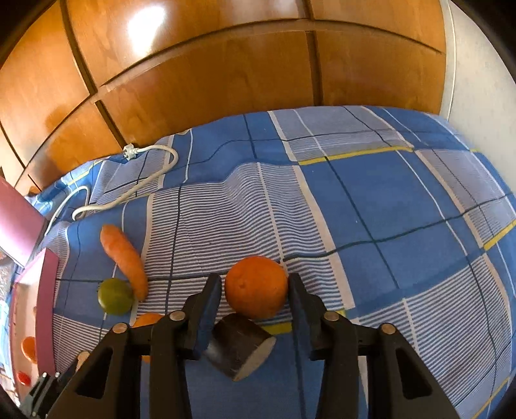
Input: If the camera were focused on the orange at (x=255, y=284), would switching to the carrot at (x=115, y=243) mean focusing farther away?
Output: Yes
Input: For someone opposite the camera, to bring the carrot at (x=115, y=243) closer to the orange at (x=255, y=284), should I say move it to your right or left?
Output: Left
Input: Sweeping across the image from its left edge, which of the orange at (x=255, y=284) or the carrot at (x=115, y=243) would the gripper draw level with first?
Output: The carrot
